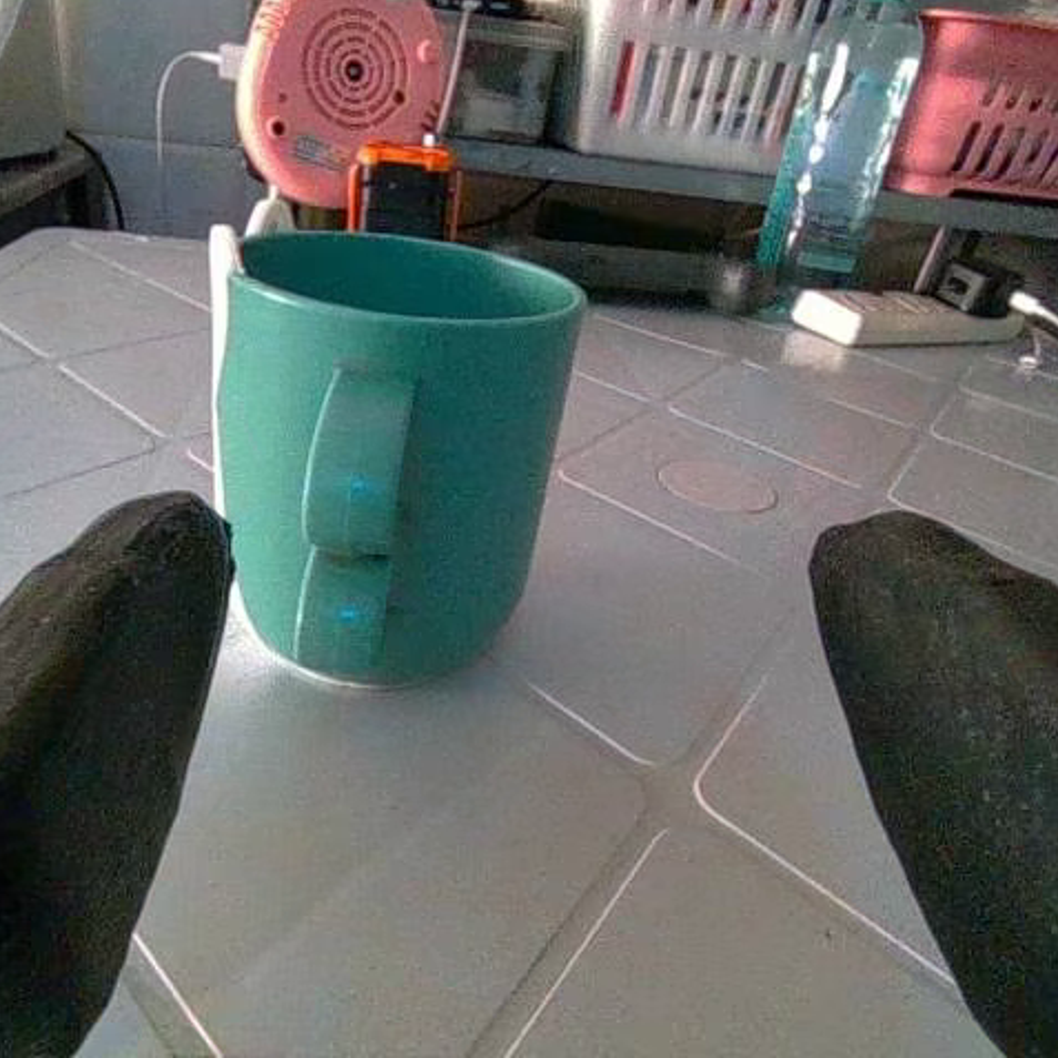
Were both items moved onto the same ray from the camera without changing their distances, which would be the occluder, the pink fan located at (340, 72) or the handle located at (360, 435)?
The handle

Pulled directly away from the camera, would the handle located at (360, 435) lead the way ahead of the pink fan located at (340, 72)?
No

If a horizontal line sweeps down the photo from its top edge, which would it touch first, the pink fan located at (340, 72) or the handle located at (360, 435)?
The pink fan

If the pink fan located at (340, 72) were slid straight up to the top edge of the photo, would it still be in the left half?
Yes

